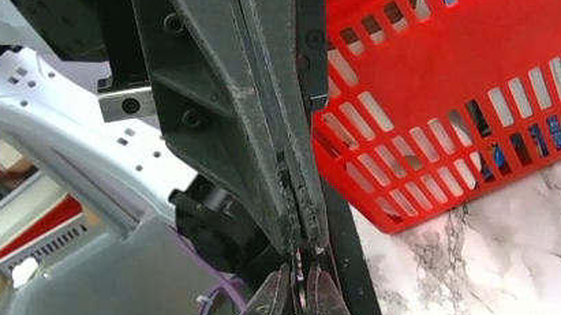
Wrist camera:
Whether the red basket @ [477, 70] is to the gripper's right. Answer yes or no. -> yes
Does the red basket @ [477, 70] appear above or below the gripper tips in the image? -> above
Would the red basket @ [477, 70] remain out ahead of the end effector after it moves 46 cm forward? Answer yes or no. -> no
